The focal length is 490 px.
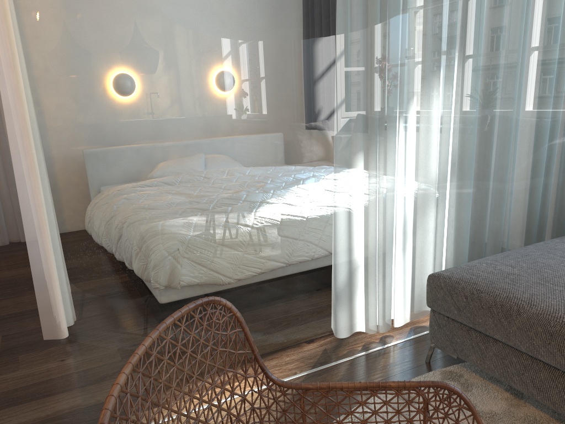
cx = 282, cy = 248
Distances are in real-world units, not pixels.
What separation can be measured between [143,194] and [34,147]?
328 millimetres

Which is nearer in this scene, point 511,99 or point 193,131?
point 193,131

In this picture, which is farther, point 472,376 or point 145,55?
point 472,376

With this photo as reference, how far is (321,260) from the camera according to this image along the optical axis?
192 cm

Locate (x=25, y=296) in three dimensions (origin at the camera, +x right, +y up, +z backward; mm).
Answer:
(-1594, -297, -3022)

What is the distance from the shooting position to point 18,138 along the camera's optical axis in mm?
2065

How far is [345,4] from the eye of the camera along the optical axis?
1701 mm

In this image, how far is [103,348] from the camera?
1598 millimetres

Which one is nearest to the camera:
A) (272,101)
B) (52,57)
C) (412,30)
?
(52,57)

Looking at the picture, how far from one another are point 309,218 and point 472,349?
769 millimetres

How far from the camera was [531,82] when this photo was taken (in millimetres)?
2222

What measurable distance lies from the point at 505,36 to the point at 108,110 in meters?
1.67

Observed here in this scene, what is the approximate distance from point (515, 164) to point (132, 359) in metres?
2.11

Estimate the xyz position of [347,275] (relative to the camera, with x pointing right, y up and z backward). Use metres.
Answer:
(0.27, -0.11, -2.00)

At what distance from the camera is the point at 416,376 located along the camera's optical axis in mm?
1960

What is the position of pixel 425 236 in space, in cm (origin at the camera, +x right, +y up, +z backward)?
(63, 6, -215)

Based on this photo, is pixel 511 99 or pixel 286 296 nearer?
pixel 286 296

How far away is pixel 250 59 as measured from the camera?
1593 millimetres

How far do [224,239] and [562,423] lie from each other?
1.30 meters

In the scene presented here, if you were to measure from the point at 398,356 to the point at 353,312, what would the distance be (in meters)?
0.29

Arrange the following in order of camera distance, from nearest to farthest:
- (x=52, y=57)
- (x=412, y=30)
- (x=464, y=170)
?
1. (x=52, y=57)
2. (x=412, y=30)
3. (x=464, y=170)

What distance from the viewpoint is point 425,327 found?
7.50 ft

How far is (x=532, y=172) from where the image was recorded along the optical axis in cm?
237
